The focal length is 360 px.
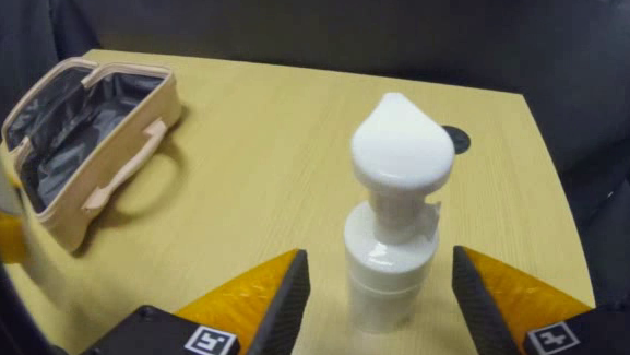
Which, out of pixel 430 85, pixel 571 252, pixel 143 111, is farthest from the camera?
pixel 430 85

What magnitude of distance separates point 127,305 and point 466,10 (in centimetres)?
64.0

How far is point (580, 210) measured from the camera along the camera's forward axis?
28.82 inches

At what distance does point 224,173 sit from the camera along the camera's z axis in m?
0.417

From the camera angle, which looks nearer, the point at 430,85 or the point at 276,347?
the point at 276,347

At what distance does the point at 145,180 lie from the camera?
0.412 m

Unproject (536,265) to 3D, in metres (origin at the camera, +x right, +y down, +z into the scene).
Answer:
(0.206, 0.105, 0.289)

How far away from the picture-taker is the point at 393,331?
262 mm

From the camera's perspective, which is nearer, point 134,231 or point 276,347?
point 276,347

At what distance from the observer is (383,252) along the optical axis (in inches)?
6.29

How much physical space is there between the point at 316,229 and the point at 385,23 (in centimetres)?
40.8

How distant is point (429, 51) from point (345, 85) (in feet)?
0.539

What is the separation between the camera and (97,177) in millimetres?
353

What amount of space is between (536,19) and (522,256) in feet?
1.439

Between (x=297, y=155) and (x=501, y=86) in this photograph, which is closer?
(x=297, y=155)

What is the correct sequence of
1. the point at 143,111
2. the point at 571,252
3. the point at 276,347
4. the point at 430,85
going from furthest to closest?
the point at 430,85
the point at 143,111
the point at 571,252
the point at 276,347

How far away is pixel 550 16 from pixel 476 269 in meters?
0.557

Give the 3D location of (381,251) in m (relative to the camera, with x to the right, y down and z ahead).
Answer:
(0.030, 0.039, 0.160)

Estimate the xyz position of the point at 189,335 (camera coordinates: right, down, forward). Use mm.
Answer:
(-36, 50, 86)

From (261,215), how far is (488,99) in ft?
1.317

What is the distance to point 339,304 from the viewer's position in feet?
0.948

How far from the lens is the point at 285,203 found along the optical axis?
0.377 metres

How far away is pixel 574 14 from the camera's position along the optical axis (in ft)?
1.367
